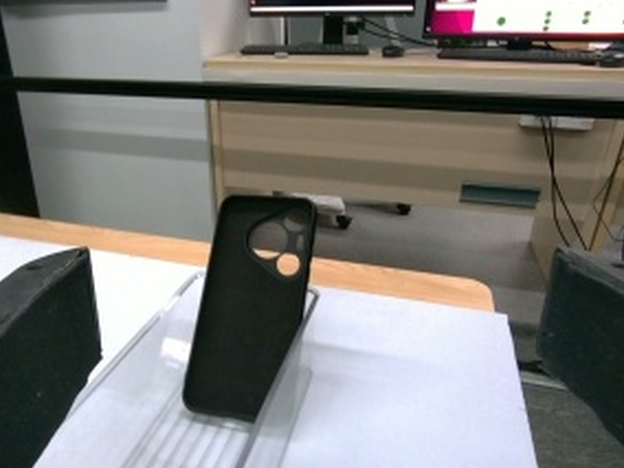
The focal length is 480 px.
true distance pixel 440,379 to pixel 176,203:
148 centimetres
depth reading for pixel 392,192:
154 centimetres
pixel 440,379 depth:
37 centimetres
